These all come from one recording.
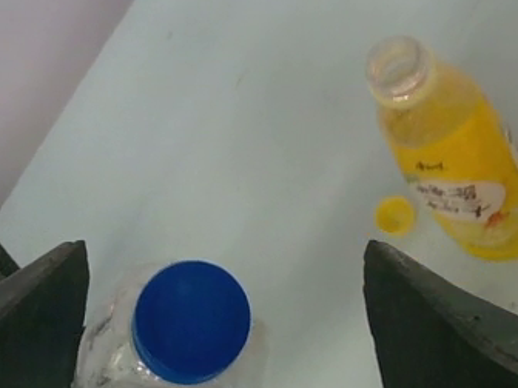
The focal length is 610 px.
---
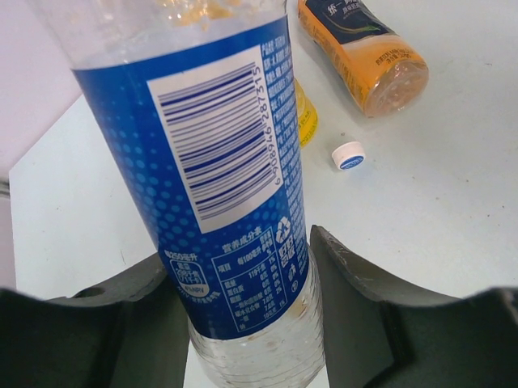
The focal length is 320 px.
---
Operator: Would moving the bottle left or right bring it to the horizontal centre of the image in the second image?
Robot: left
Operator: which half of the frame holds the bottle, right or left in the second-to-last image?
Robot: right
